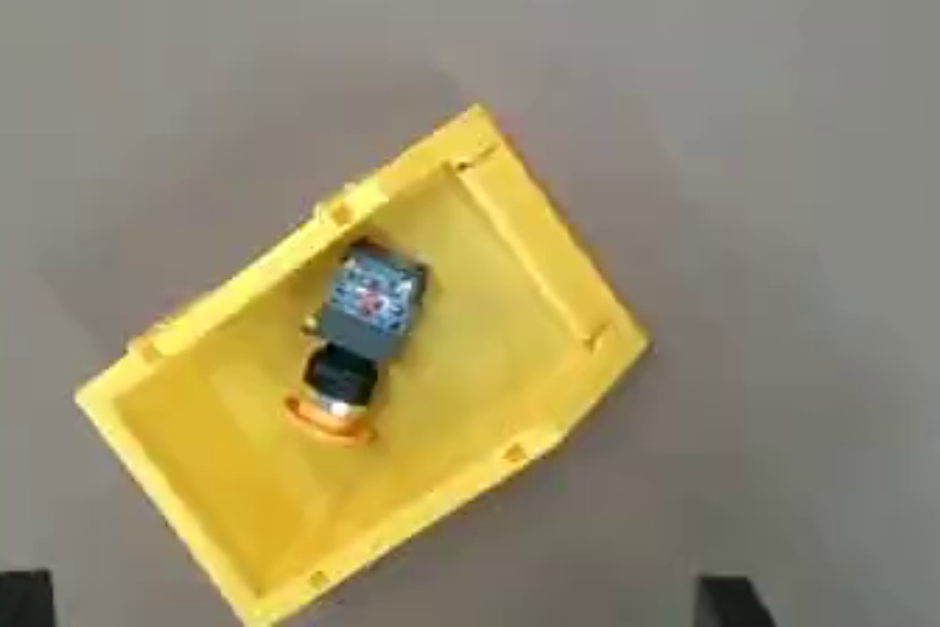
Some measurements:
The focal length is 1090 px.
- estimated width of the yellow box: 11.2 cm
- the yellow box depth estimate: 44.8 cm
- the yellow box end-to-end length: 18.4 cm
